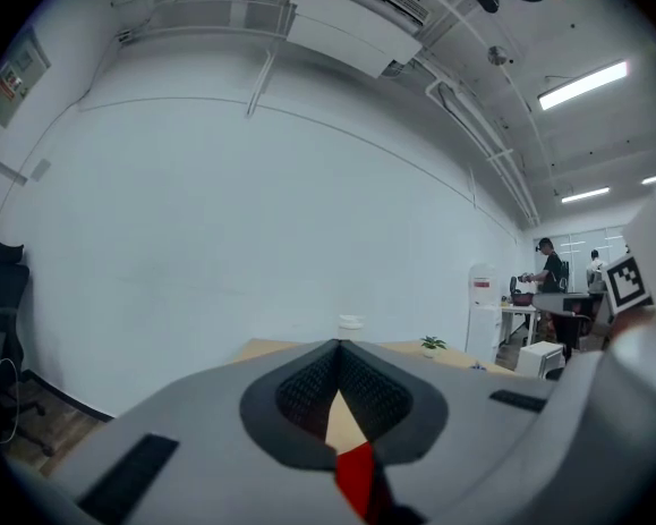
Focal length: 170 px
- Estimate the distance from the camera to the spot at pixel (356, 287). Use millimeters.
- 1008 millimetres
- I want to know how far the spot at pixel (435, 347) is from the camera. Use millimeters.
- 620 millimetres
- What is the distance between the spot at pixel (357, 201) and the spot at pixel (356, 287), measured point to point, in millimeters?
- 548 millimetres
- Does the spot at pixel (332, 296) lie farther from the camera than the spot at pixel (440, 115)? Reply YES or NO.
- NO
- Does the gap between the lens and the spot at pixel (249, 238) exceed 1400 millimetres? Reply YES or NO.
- NO
